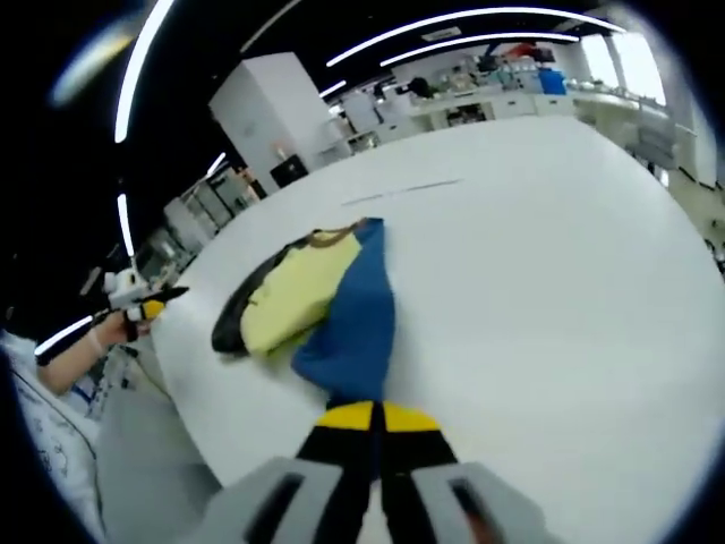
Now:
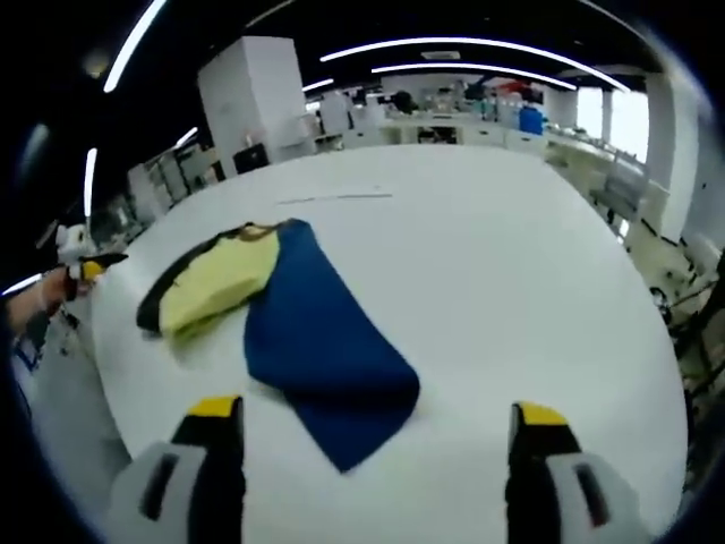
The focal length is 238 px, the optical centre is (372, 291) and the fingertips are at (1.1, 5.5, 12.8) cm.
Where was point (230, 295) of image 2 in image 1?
[320, 302]
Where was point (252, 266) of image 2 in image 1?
[334, 271]
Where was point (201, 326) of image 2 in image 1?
[292, 340]
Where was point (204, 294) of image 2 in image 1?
[290, 306]
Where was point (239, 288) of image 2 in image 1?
[328, 294]
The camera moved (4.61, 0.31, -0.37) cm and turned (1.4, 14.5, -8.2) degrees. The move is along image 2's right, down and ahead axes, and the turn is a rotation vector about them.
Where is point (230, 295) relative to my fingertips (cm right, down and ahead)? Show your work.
Match in image 1: (320, 302)
Lens distortion: too large to triangulate
Estimated depth ~ 24.4 cm
Right of the camera ~ -16.7 cm
Down from the camera ~ 0.4 cm
Offset = (right, down, depth) - fingertips = (-16.7, 0.4, 24.4) - (1.1, 5.5, 12.8) = (-17.8, -5.1, 11.6) cm
Is that point where the fingertips would close? no
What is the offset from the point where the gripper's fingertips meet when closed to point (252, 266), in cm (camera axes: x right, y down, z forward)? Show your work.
Match in image 1: (334, 271)
Lens distortion: too large to triangulate
Estimated depth ~ 30.0 cm
Right of the camera ~ -16.8 cm
Down from the camera ~ -3.4 cm
Offset = (right, down, depth) - fingertips = (-16.8, -3.4, 30.0) - (1.1, 5.5, 12.8) = (-17.9, -8.9, 17.2) cm
Is that point where the fingertips would close? no
